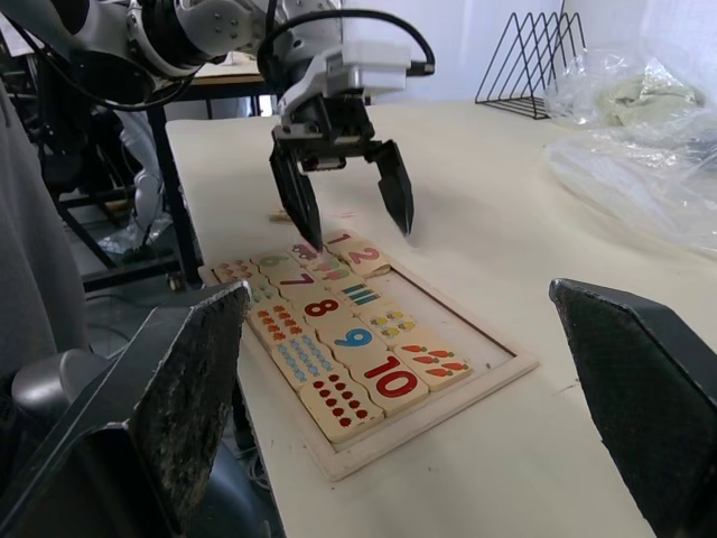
closest to cam between point (119,100) and point (575,31)?
Answer:
Point (119,100).
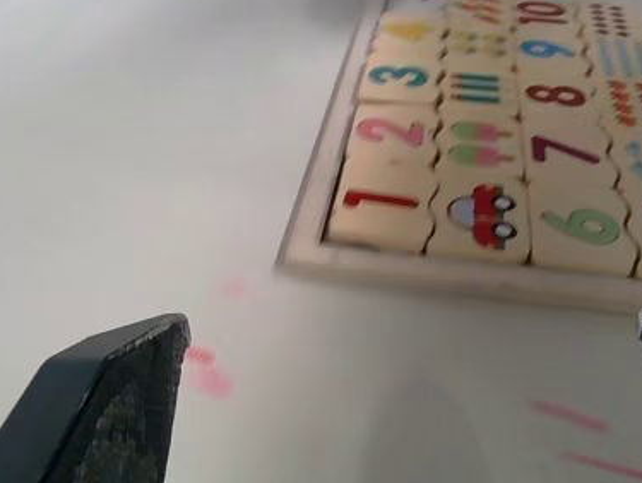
closest to cam between point (596,430) and point (552,88)?
Answer:
Point (596,430).
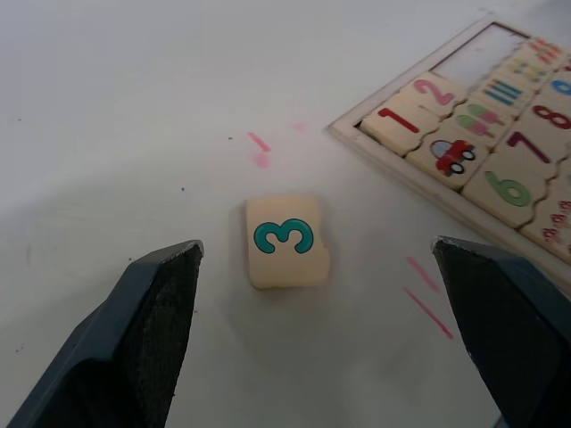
closest to cam between point (358,294) and point (507,13)?
Answer:
Point (358,294).
